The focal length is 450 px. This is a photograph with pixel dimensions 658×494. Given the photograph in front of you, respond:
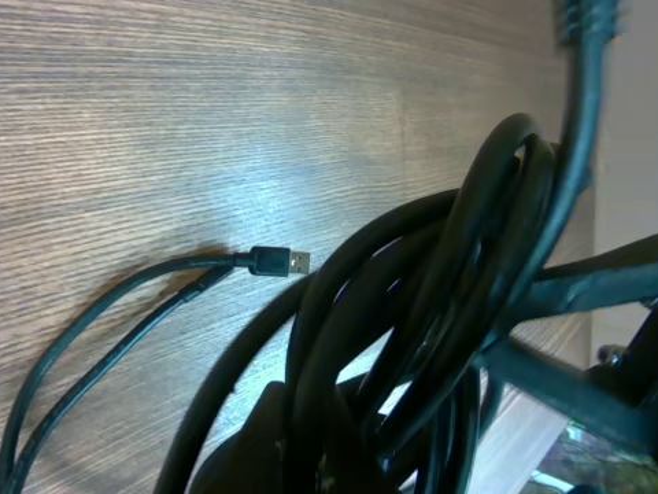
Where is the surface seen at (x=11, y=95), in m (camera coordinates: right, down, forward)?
(-0.122, -0.058, 0.163)

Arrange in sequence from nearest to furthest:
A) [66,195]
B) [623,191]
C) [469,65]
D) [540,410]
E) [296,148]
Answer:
[66,195]
[296,148]
[469,65]
[540,410]
[623,191]

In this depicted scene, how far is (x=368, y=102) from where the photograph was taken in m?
0.307

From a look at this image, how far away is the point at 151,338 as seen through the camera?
21.1 centimetres

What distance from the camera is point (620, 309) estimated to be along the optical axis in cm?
71.3

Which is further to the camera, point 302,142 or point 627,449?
point 302,142

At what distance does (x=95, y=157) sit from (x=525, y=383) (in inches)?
7.16

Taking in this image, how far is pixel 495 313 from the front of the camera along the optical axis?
9.2cm

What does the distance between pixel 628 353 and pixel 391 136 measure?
235mm

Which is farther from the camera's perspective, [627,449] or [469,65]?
[469,65]

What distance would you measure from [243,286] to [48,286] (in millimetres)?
98

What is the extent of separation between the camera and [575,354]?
0.690 metres

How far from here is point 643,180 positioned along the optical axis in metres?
0.642

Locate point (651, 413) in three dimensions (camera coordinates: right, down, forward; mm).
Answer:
(85, 44, 120)

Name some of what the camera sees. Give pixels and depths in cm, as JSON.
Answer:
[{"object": "small plug", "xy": [276, 258], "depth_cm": 24.2}]

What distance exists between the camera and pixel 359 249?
9.9 centimetres

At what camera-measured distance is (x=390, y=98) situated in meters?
0.323

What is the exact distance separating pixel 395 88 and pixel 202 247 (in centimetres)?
19.0
